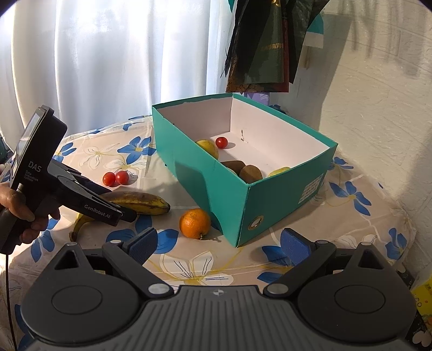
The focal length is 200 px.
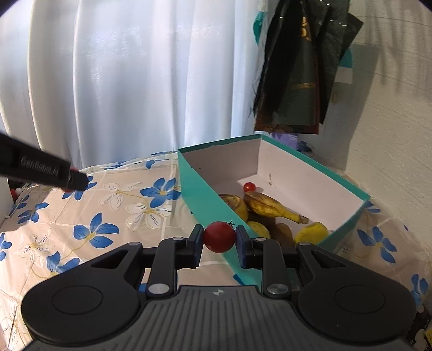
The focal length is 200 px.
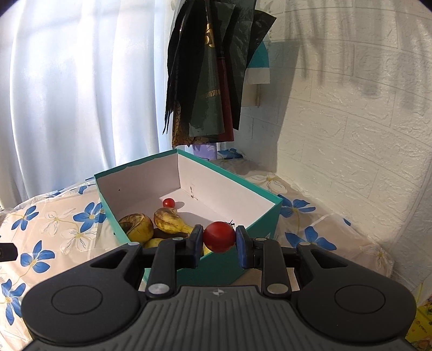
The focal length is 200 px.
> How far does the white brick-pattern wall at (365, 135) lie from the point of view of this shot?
31.2 centimetres
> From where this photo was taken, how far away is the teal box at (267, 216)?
26.3 centimetres
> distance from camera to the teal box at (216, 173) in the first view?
23.1 centimetres
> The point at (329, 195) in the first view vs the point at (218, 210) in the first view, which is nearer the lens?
The point at (218, 210) in the first view
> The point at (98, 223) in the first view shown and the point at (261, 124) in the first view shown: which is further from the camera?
The point at (261, 124) in the first view shown
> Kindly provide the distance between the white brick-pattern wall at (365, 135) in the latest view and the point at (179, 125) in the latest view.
40.8 centimetres
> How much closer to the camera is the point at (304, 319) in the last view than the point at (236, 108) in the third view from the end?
42.9 centimetres
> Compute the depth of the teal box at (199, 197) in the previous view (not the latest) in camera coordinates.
31.5 centimetres
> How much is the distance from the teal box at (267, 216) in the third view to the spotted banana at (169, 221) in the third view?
13.5 centimetres
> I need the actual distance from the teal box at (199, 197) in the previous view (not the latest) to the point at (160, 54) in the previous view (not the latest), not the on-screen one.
43.3 centimetres
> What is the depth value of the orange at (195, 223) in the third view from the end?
24.9 centimetres
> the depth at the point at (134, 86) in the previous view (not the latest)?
49.9 centimetres
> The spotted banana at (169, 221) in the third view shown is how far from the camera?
27.2 centimetres
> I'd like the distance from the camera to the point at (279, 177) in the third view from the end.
21.3 centimetres
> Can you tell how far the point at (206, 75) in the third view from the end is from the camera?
59.3 centimetres
